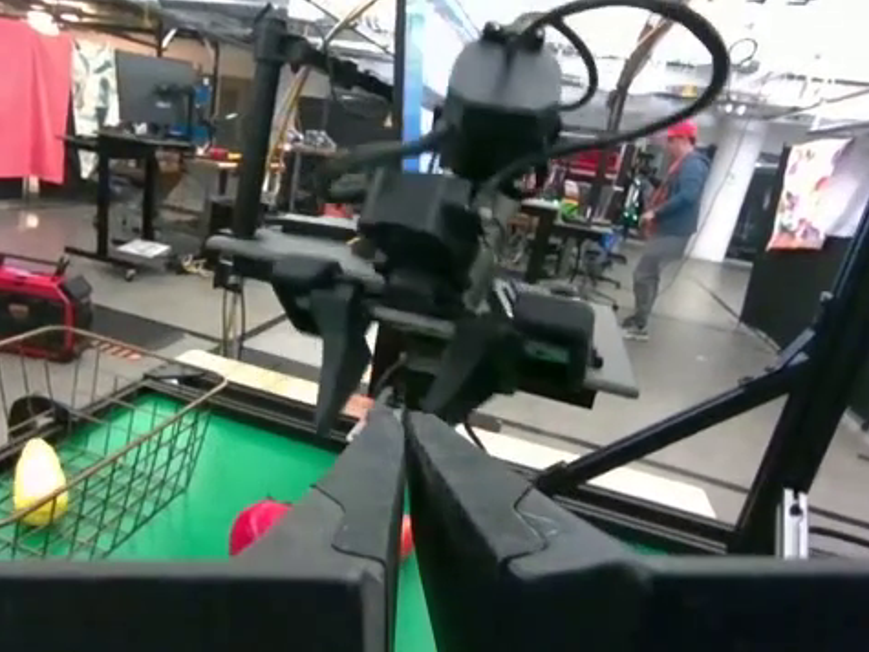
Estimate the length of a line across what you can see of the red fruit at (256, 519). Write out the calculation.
Physical size: about 5.1 cm
Edges: (229, 546), (276, 500)
Size in the image = sqrt((276 - 229)^2 + (546 - 500)^2) = 66 px
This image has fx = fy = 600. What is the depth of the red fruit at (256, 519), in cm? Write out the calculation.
Depth = focal length * physical size / size in the image = 600 * 5.1 / 66 = 46.4 cm
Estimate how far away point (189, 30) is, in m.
4.995
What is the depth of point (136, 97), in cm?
376.8
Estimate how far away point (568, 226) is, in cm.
337.9
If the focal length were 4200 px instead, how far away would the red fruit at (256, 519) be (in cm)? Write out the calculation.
Depth = focal length * physical size / size in the image = 4200 * 5.1 / 66 = 324.5 cm
